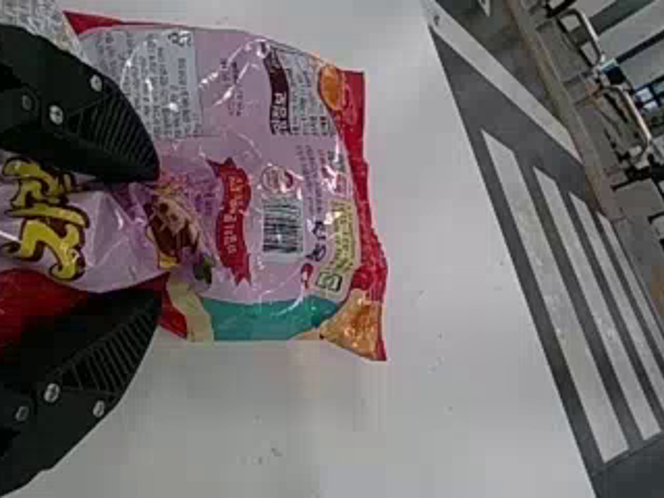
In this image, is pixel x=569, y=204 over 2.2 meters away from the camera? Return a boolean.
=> true
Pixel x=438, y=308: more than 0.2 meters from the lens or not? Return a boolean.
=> true
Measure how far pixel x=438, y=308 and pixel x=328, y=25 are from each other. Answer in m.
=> 0.30
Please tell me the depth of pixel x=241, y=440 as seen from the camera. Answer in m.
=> 0.20
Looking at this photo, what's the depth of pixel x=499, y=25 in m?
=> 5.71
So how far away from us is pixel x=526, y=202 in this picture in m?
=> 3.47
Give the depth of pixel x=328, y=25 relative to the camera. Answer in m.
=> 0.45
